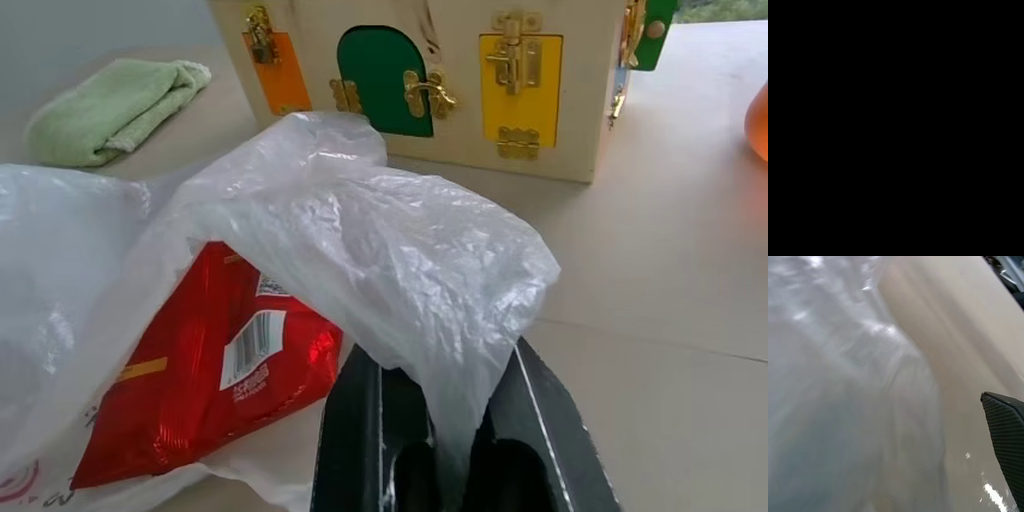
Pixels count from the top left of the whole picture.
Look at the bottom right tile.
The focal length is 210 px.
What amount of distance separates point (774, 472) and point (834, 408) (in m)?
0.049

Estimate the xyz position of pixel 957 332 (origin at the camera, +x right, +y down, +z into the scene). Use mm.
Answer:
(66, -57, 227)

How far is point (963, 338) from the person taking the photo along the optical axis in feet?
0.756

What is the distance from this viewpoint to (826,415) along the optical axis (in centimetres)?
14.0

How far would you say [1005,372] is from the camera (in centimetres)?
26.0

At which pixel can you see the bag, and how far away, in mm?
[835,405], 144 mm

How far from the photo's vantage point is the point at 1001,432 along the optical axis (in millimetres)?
81

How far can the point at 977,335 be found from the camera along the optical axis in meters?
0.256

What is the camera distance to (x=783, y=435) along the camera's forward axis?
12.4 cm

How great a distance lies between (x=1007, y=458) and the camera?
0.249 ft

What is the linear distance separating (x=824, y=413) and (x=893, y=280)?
0.450 ft

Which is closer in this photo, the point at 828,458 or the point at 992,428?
the point at 992,428

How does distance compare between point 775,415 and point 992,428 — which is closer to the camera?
point 992,428

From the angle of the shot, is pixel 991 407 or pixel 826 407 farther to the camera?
pixel 826 407

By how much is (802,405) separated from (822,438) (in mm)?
25

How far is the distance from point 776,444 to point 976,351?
0.686 feet

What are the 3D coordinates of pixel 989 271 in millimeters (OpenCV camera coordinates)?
(206, -250, 456)

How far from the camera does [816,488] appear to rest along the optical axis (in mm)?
121
